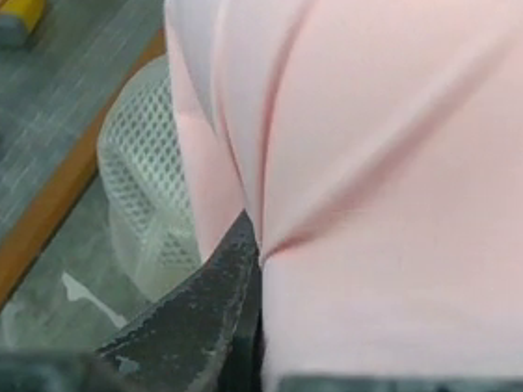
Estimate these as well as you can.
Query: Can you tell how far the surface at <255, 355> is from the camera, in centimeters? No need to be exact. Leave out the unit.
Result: 8
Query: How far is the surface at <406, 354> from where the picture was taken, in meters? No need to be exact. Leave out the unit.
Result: 0.08
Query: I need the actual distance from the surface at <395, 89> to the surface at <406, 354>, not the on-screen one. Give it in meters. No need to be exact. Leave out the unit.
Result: 0.03
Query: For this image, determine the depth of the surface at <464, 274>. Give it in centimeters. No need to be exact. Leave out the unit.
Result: 9
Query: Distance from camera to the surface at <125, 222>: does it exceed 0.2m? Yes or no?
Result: yes
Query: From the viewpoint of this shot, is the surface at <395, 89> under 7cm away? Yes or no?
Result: no
